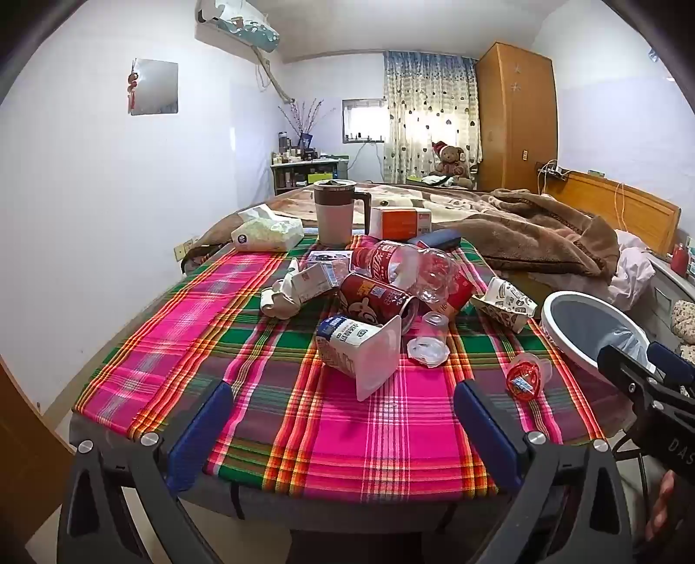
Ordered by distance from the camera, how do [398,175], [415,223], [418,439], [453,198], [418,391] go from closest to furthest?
[418,439] < [418,391] < [415,223] < [453,198] < [398,175]

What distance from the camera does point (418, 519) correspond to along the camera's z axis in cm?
14.1

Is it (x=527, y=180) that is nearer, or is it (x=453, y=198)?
(x=453, y=198)

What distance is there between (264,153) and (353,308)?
99.72 inches

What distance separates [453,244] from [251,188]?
210.1 centimetres

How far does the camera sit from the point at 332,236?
54.6cm

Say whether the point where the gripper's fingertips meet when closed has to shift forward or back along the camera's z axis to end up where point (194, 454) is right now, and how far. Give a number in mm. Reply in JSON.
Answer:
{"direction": "back", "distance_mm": 62}

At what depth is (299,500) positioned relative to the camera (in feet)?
0.476

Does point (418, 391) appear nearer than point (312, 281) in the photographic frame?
Yes

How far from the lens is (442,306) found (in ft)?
0.997

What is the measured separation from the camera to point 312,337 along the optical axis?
29.8 cm

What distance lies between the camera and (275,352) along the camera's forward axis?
27.5cm

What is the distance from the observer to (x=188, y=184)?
1.364 meters

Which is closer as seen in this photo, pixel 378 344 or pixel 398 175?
pixel 378 344

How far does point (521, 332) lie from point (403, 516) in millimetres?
256

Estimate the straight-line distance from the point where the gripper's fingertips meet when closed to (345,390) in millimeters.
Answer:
106

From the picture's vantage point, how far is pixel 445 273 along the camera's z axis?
28.0cm

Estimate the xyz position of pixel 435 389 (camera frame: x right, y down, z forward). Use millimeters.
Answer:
(82, 77, 223)

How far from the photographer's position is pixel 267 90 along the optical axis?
195.2cm

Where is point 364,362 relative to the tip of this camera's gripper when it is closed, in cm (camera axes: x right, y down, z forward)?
(1.5, 1.0, 7.1)

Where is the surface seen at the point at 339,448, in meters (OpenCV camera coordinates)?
(-0.004, 0.106, 0.176)

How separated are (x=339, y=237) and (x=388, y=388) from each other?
0.390m

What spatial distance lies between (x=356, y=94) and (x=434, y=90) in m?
0.841

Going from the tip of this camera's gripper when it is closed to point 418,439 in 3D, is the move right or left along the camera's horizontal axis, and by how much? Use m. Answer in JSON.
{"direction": "right", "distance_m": 0.056}

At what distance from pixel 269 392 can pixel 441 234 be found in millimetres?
476

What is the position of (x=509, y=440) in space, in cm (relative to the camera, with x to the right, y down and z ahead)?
(5.2, 4.3, 6.4)

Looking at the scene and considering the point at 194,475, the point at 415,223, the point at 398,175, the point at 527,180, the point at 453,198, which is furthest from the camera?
the point at 398,175
